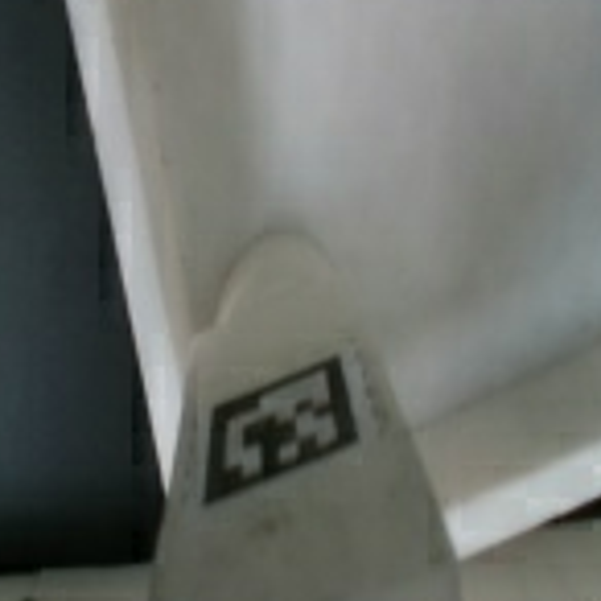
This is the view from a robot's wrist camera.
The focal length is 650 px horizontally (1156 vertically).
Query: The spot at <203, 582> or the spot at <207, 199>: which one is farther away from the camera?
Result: the spot at <207, 199>
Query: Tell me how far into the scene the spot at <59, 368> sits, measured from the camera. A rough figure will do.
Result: 15 centimeters
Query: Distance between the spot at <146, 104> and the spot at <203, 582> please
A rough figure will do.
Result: 8 centimeters
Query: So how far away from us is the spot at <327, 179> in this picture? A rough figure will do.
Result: 15 centimeters
